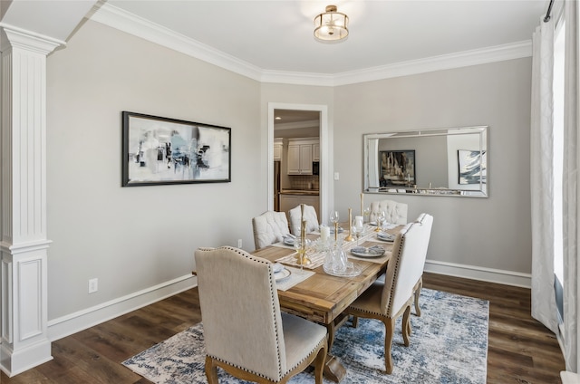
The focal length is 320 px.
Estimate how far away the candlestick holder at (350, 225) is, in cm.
283.8
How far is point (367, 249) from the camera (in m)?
2.449
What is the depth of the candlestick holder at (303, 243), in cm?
214.6
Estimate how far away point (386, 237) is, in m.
2.929
